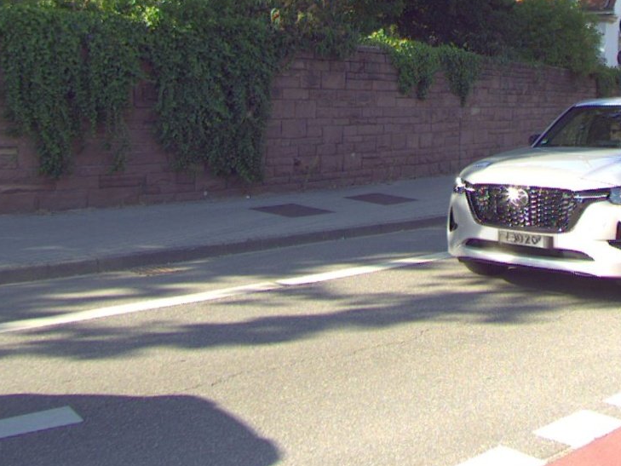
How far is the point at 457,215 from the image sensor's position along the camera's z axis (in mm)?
7728

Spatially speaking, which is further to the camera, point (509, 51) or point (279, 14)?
point (509, 51)

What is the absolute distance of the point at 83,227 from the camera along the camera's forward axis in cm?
978

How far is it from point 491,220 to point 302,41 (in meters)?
6.85

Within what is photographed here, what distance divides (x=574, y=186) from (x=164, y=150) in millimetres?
6742

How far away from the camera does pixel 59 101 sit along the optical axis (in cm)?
1058

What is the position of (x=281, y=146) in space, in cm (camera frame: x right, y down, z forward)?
(-45, -132, 1347)

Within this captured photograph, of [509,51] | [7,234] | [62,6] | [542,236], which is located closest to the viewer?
[542,236]

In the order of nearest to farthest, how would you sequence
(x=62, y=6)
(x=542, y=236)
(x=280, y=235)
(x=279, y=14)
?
(x=542, y=236) → (x=280, y=235) → (x=62, y=6) → (x=279, y=14)

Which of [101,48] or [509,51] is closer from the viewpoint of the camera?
[101,48]

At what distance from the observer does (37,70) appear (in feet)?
34.1

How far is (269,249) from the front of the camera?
9.43 metres

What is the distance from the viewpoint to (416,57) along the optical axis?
612 inches

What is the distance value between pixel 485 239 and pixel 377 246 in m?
2.21

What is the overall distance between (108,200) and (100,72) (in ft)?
5.51

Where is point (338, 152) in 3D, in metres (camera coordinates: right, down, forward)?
(0.49, -1.34, 14.47)

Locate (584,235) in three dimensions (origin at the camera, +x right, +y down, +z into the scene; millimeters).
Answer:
(2161, 12, 6727)

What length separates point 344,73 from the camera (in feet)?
46.8

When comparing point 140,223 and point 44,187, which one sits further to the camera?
point 44,187

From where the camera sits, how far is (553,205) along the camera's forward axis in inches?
283

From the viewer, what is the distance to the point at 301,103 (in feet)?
44.7

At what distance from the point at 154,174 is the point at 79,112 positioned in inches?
58.2

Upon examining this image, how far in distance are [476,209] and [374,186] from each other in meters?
6.94
